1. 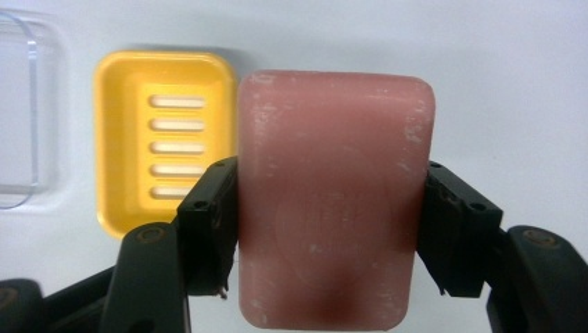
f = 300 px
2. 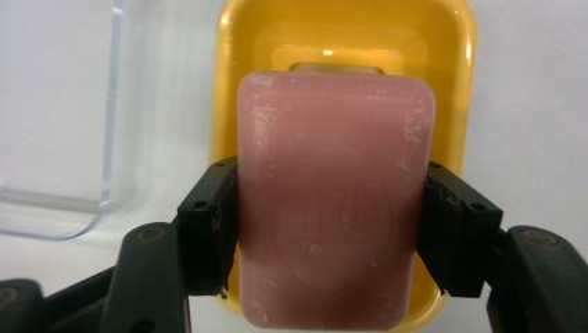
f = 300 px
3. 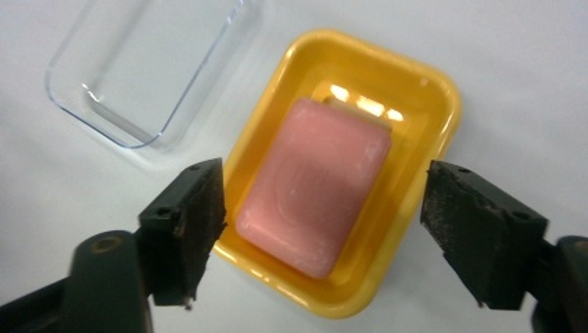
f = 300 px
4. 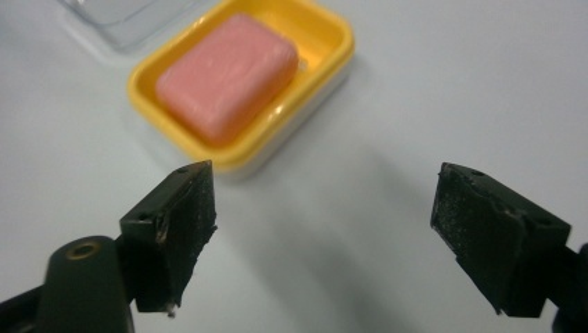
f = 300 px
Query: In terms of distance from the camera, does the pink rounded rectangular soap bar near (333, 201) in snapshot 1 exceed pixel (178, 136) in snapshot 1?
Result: No.
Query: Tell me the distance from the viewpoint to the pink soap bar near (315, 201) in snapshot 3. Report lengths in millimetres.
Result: The range from the camera to the pink soap bar near (315, 201) in snapshot 3 is 139 mm.
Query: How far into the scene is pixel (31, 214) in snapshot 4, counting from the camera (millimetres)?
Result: Relative to the camera, pixel (31, 214) in snapshot 4 sits at a depth of 183 mm.
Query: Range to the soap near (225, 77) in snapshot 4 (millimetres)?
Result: Seen from the camera, the soap near (225, 77) in snapshot 4 lies at a depth of 170 mm.
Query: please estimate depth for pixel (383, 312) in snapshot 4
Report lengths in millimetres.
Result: The distance from the camera to pixel (383, 312) in snapshot 4 is 159 mm.
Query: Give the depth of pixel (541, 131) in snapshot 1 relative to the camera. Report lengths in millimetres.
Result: Pixel (541, 131) in snapshot 1 appears at a camera distance of 254 mm.
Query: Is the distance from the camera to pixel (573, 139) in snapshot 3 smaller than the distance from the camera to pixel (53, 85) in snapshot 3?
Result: Yes.
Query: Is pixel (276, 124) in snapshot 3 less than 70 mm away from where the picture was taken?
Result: No.
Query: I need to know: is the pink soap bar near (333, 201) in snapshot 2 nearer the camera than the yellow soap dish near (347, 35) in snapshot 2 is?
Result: Yes.
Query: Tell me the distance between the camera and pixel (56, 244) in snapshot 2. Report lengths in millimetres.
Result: The depth at pixel (56, 244) in snapshot 2 is 159 mm.
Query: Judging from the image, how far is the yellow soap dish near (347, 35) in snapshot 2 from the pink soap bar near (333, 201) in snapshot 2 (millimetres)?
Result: The Euclidean distance from the yellow soap dish near (347, 35) in snapshot 2 to the pink soap bar near (333, 201) in snapshot 2 measures 80 mm.
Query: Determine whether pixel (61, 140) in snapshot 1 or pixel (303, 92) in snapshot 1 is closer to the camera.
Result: In the comparison between pixel (61, 140) in snapshot 1 and pixel (303, 92) in snapshot 1, the closer to the camera is pixel (303, 92) in snapshot 1.
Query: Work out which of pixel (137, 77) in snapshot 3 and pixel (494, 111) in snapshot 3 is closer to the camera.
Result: Depth-wise, of pixel (137, 77) in snapshot 3 and pixel (494, 111) in snapshot 3, the nearer is pixel (494, 111) in snapshot 3.
